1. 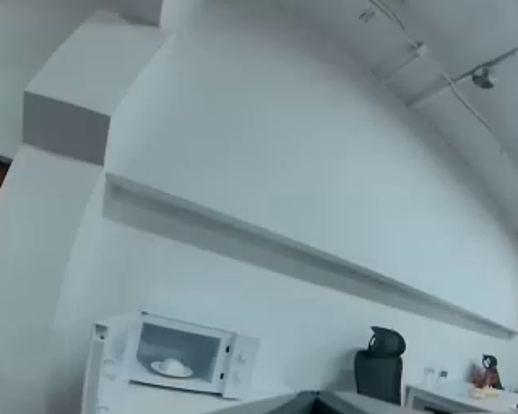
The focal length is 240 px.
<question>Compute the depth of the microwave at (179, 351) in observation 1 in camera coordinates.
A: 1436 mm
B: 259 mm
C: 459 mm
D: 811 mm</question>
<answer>D: 811 mm</answer>
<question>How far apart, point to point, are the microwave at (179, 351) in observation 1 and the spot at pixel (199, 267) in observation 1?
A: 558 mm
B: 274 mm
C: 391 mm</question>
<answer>C: 391 mm</answer>
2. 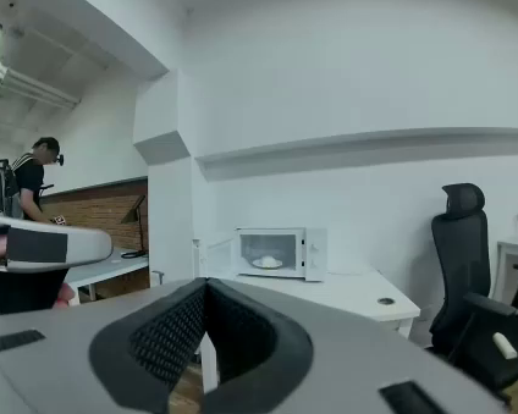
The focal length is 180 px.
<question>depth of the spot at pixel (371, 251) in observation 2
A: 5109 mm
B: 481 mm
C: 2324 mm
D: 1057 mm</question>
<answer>D: 1057 mm</answer>
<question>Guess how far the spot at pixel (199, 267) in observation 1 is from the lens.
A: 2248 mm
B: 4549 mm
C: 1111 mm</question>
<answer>C: 1111 mm</answer>
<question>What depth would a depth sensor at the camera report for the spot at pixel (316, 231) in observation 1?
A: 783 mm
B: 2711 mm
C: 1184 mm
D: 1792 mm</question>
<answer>C: 1184 mm</answer>
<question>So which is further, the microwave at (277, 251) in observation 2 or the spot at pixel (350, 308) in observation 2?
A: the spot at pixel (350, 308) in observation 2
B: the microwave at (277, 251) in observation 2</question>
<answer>B: the microwave at (277, 251) in observation 2</answer>
